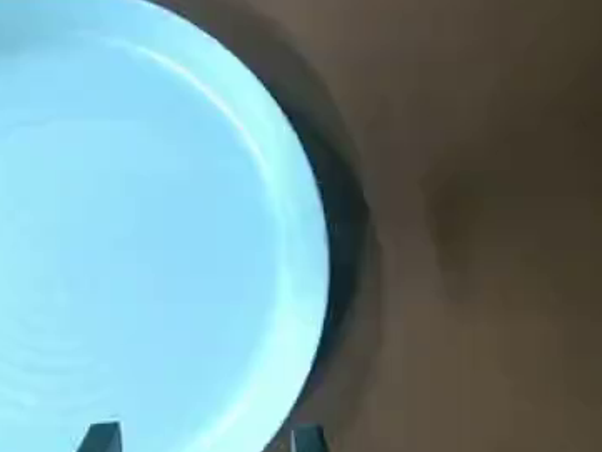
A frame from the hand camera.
What distance is the blue plate at (35, 257) from the camera at? Report lengths in cm. Round it. Write numbers in words.
twenty-two centimetres
Guess how far the point at (591, 396) is from the lens. Report lengths in cm. Round it. Write numbers in words.
twenty-five centimetres
Estimate how far the point at (346, 379) lies from the blue plate at (35, 257) in the physical scene. Report lengths in cm. Round it. Write numbers in words.
twelve centimetres
The point at (32, 144): more than 11 centimetres from the lens or not?
yes
I'd like the distance from the camera to the point at (564, 35). Report lengths in cm. Round it. Write numbers in words.
twenty-five centimetres
How far is the point at (346, 379) from where the picture was taken? Report lengths in cm. Round it. Write numbers in words.
twenty-four centimetres
